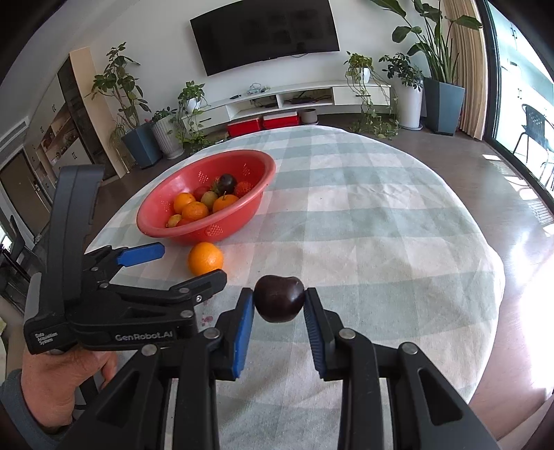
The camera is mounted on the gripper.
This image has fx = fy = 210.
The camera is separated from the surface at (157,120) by 172.3 centimetres.
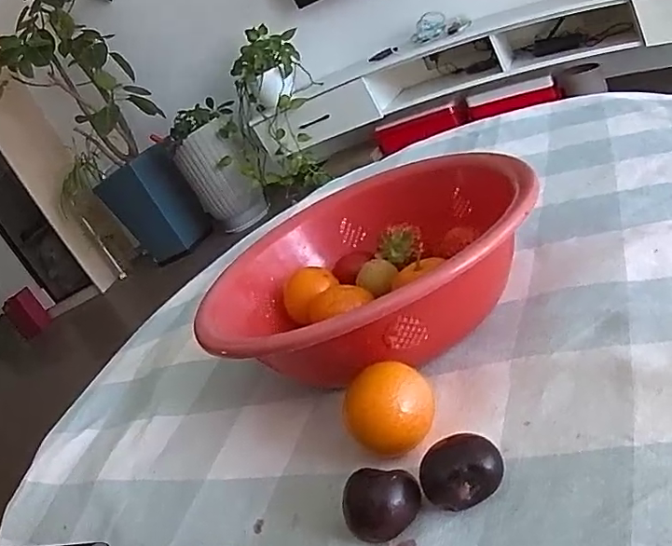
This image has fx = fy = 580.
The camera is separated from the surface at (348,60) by 233.5 centimetres.
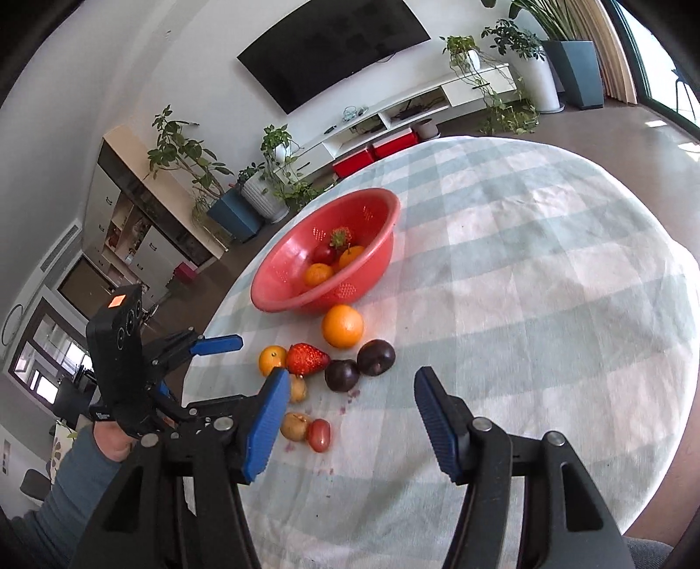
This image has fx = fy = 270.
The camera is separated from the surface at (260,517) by 16.7 centimetres.
